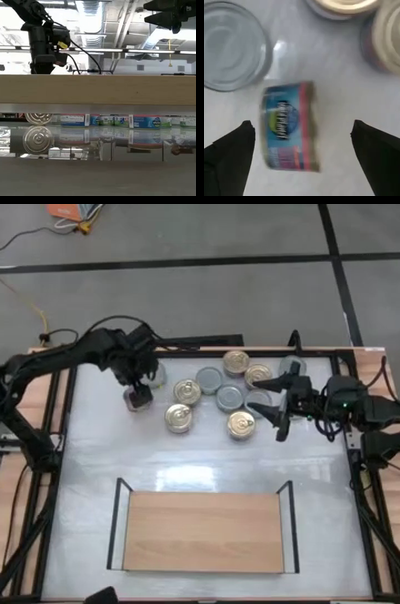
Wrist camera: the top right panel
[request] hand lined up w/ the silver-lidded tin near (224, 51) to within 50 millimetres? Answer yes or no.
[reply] No
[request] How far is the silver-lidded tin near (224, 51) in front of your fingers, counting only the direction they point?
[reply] Approximately 4.2 inches
